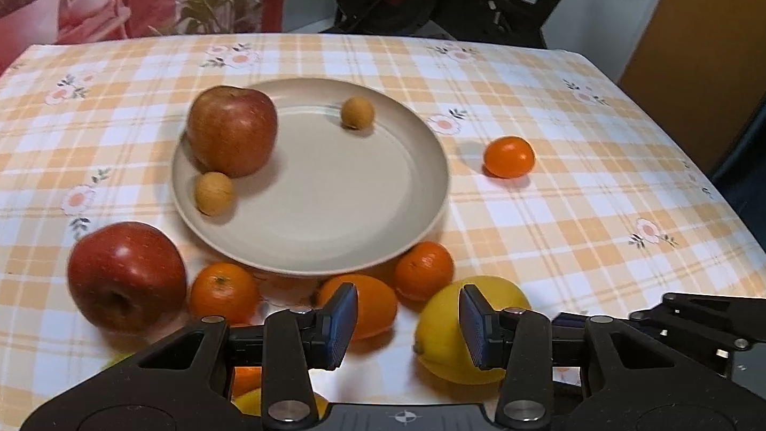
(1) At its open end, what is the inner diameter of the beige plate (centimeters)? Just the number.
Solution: 18.5
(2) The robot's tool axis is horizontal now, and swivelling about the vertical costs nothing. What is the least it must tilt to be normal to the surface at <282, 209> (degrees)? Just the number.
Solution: 88
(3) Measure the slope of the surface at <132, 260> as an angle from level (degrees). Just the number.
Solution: 28
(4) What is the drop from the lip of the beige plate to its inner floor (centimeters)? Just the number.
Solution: 2.1
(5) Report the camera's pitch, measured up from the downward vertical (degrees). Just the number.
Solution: 42
